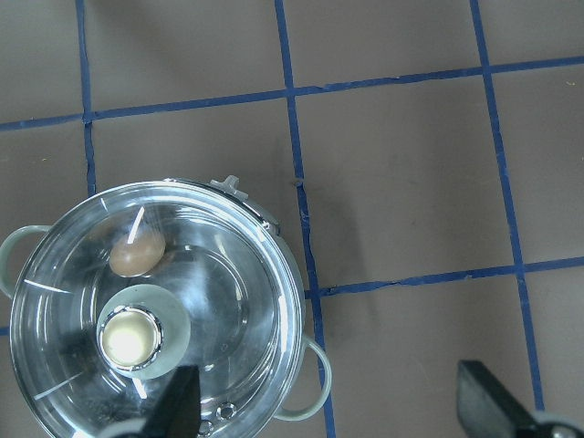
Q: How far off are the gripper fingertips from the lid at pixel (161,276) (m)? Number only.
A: 0.308
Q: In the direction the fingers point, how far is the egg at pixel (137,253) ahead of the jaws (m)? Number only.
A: 0.249
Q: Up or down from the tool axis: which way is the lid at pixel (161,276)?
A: down
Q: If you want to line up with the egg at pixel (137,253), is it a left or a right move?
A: left
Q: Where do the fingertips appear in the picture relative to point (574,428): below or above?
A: above
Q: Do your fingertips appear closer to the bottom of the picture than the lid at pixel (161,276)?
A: yes
